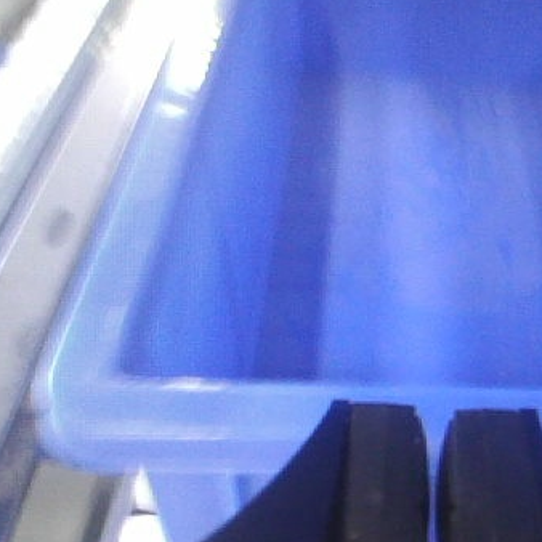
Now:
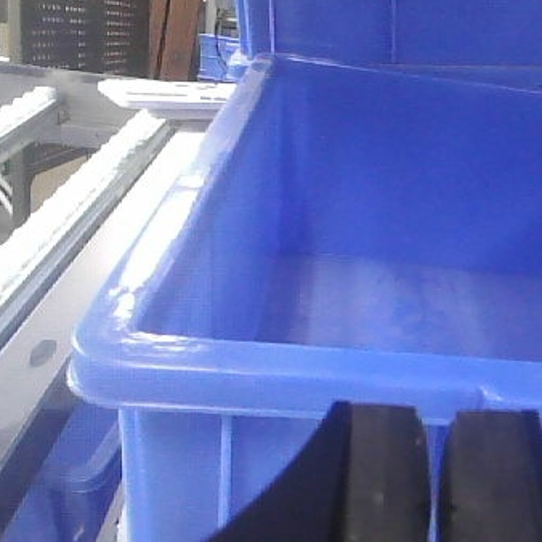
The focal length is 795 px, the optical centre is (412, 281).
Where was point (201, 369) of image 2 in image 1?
[192, 429]
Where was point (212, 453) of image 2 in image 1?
[219, 480]
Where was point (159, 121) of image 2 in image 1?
out of view
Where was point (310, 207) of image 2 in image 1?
[334, 23]
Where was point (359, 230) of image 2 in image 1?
[391, 47]
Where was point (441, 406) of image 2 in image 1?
hidden
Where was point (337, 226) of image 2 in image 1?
[365, 44]
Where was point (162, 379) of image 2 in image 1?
[150, 442]
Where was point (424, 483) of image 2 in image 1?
on the gripper
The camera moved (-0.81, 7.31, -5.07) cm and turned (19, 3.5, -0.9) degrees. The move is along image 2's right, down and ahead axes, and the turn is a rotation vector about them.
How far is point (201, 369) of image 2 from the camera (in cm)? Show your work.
In image 1: (192, 429)
Lens distortion: small
With the camera's turn undone = (192, 429) rotated by (-19, -3.5, 0.9) degrees = (101, 734)
Disparity in y = 734 - 369 = 365 px
Pixels from centre = 734 - 281 = 453 px
Depth = (focal length * move down - pixels from centre * move ahead) / disparity = (795 * 7.31 - 453 * (-5.07)) / 365 = (5811.45 - (-2296.71)) / 365 = 8108.16 / 365 = 22.2 cm
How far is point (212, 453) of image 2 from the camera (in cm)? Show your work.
In image 1: (219, 480)
Lens distortion: small
With the camera's turn undone = (219, 480) rotated by (-19, -3.5, 0.9) degrees = (125, 802)
Disparity in y = 802 - 453 = 349 px
Pixels from centre = 802 - 281 = 521 px
Depth = (focal length * move down - pixels from centre * move ahead) / disparity = (795 * 7.31 - 521 * (-5.07)) / 349 = (5811.45 - (-2641.47)) / 349 = 8452.92 / 349 = 24.2 cm
